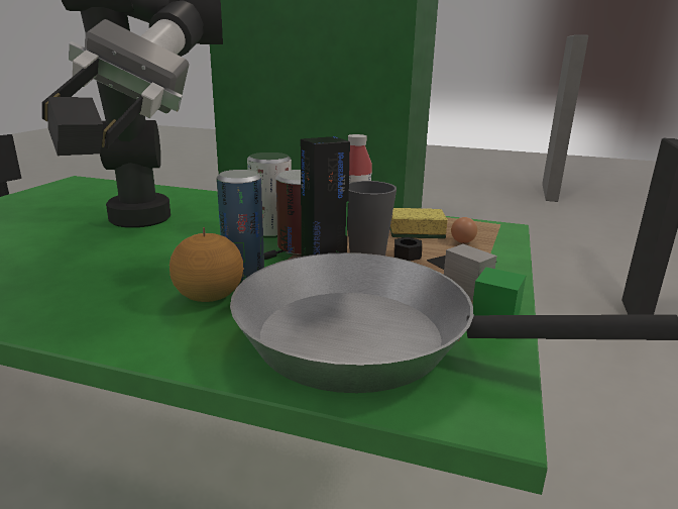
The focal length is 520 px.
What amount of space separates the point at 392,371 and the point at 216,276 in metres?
0.237

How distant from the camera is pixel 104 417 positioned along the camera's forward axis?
1308 millimetres

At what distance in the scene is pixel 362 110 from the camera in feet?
5.724

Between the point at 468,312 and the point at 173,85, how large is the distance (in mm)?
414

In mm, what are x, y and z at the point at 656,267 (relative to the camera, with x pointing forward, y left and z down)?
(1676, -1024, 41)

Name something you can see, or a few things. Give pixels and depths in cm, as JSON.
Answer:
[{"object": "block", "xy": [467, 266], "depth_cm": 61.5}, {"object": "box", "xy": [324, 195], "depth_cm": 61.0}, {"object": "nut", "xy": [408, 248], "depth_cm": 72.4}, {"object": "can", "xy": [242, 215], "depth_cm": 61.8}]

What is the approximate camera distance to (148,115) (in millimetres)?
586

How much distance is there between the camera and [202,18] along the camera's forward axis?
700 millimetres

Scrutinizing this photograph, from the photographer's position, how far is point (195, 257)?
56.4 cm

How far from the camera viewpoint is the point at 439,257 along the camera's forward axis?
29.35 inches

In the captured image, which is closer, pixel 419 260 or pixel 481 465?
pixel 481 465

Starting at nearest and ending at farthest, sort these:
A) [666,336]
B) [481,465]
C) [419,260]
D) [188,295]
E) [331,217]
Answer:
[481,465] → [666,336] → [188,295] → [331,217] → [419,260]

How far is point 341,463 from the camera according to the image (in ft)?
3.875

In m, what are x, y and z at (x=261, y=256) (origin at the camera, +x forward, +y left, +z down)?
(0.656, 0.097, 0.002)

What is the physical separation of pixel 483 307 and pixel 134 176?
57.8 centimetres

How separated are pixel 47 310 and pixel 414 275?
0.414m

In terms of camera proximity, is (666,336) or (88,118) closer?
(666,336)

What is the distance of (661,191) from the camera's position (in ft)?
5.493
